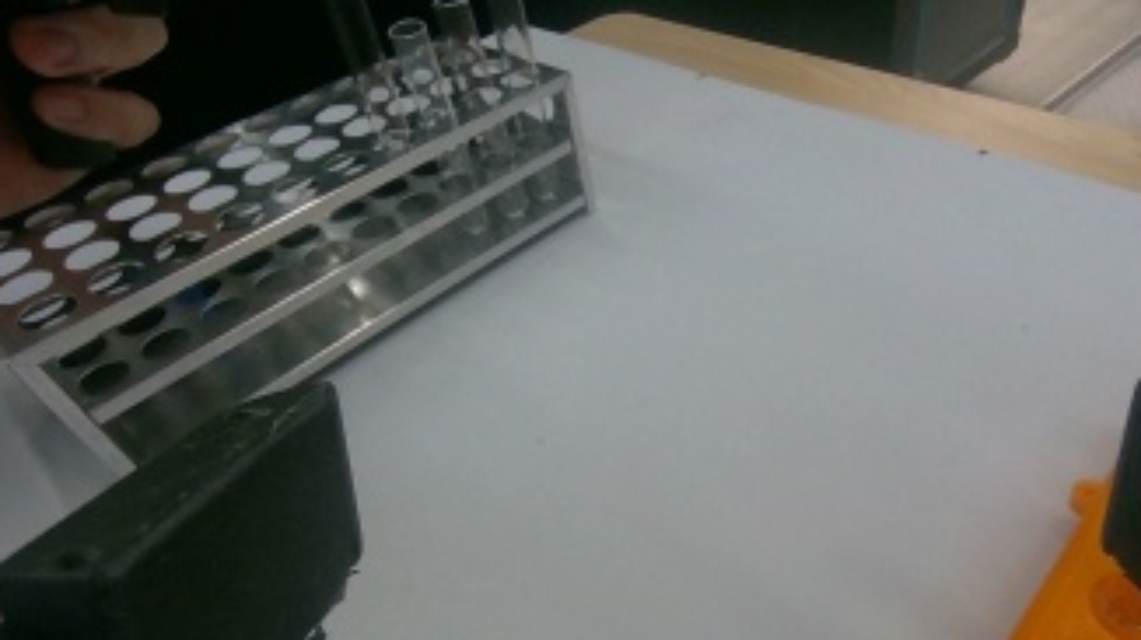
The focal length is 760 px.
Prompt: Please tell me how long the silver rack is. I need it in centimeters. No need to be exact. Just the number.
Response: 24

